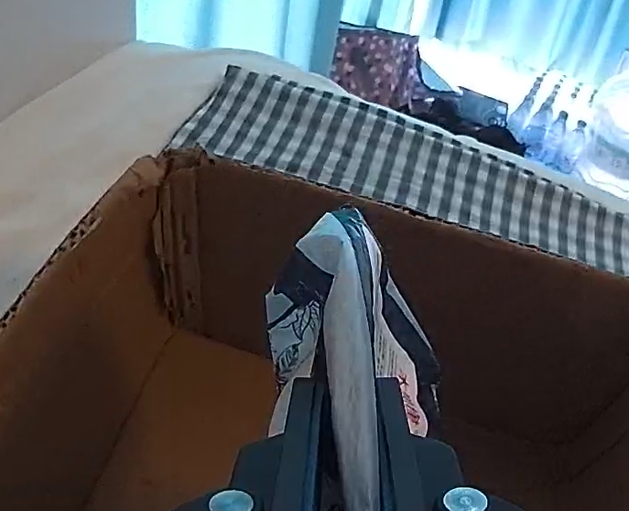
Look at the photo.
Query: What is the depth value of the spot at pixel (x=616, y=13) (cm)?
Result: 158.4
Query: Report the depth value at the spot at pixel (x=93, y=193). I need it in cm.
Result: 41.2
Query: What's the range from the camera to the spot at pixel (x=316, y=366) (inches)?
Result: 4.6
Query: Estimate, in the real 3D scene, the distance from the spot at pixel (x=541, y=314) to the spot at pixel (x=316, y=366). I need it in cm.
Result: 16.7
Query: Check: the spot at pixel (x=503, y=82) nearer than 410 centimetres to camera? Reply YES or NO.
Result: YES
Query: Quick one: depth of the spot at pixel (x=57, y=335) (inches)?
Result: 8.1
